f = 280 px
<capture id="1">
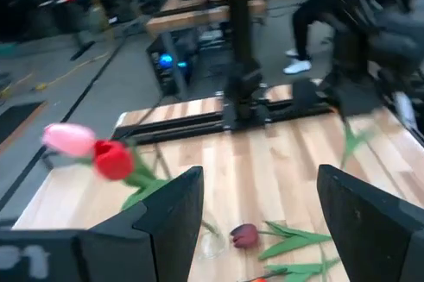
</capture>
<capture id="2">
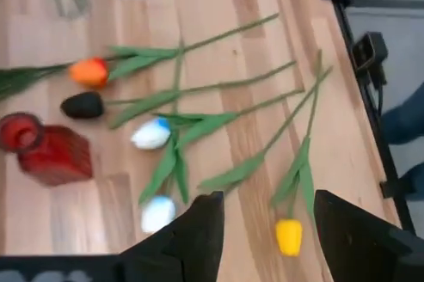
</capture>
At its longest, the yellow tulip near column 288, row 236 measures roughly 0.045 m.
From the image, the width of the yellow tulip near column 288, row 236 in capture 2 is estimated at 0.032 m.
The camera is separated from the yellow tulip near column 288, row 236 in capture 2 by 0.338 m.
